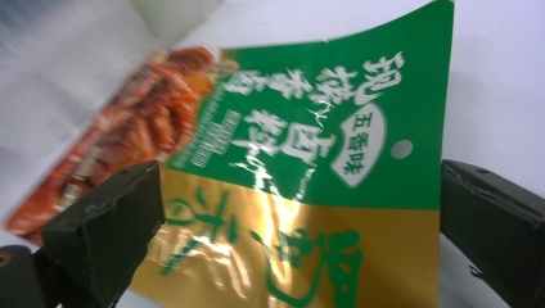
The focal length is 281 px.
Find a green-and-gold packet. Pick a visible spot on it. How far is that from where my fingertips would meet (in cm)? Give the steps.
Where the fingertips would meet: pixel (293, 169), depth: about 11.2 cm
Green-and-gold packet: pixel (308, 192), depth: about 12.4 cm
Ahead = object depth - fingertip depth = 12.4 - 11.2 = 1.2 cm
Right of the fingertips: about 0.8 cm
Down from the fingertips: about 1.1 cm
Distance = sqrt(ahead^2 + right^2 + down^2) = sqrt(1.2^2 + 0.8^2 + 1.1^2) = 1.8 cm
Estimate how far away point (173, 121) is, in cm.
16.9
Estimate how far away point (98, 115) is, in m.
0.21
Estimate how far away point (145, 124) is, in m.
0.17
